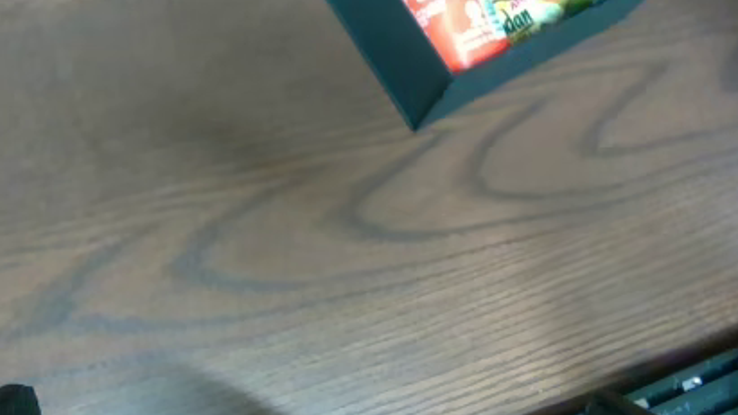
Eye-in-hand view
Need depth of the surface at (699, 202) from the camera. A rough figure will do.
Answer:
Around 46cm.
Is distance camera to the surface at (523, 92) smaller than 30cm?
Answer:
No.
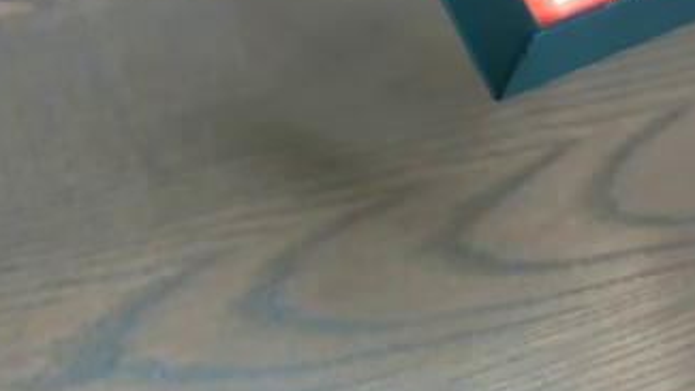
Need depth of the surface at (184, 370) from the camera. A rough figure will do.
Answer:
Around 37cm.
Is distance camera to the surface at (296, 334) smaller than 48cm?
Answer:
Yes.
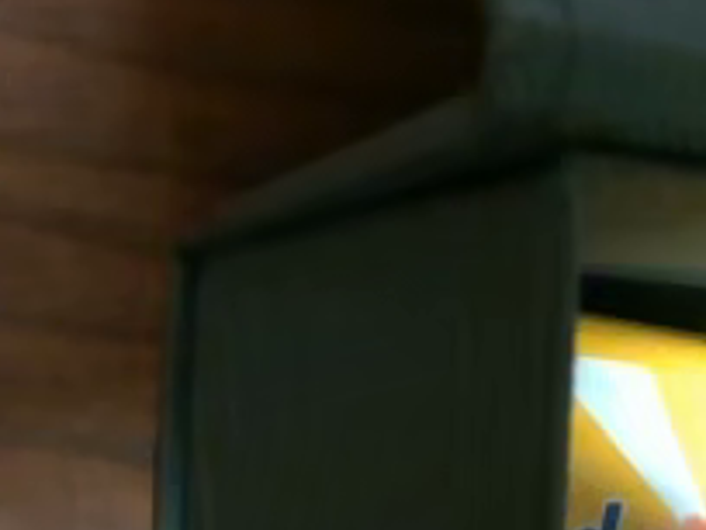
Need depth of the surface at (621, 105) from the camera. A rough figure will do.
Answer:
Around 7cm.
Is distance camera to the surface at (102, 379) smaller than 6cm?
Answer:
No.
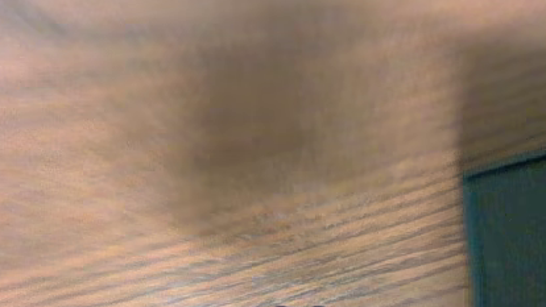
Need depth of the surface at (223, 45) from the camera. A rough figure will do.
Answer:
Around 20cm.
Is distance camera to the surface at (190, 17) smaller than 30cm?
Answer:
Yes.
